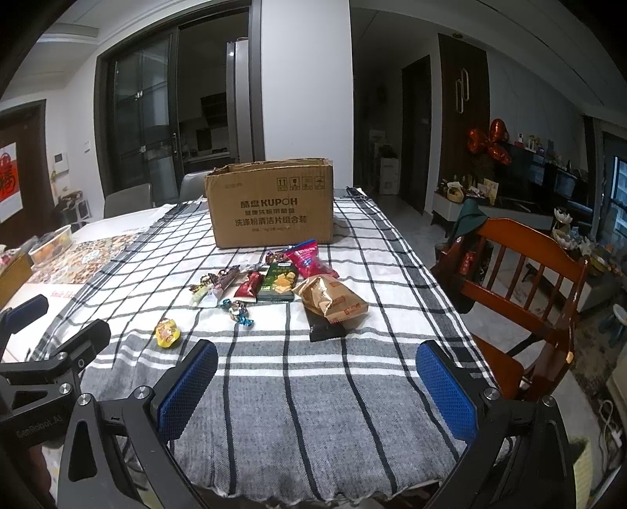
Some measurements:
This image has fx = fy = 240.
The range from the camera to the flat black packet seen at (327, 333) is 264 mm.
The flat black packet seen at (327, 333) lies at a distance from the spot at pixel (417, 161) of about 3232 mm.
Between the spot at pixel (424, 246) and the spot at pixel (510, 231), the one lying at greater depth is the spot at pixel (424, 246).
The depth at the spot at pixel (136, 337) is 251 mm.
